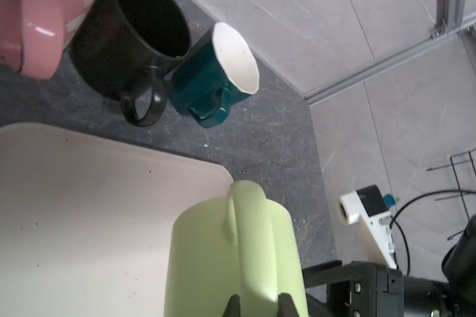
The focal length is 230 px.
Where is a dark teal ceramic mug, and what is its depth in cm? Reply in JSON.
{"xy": [216, 77], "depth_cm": 26.7}
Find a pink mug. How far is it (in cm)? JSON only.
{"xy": [45, 9], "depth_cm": 13.5}
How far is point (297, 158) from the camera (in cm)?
63.4
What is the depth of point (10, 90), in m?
0.197
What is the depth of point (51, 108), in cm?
21.8
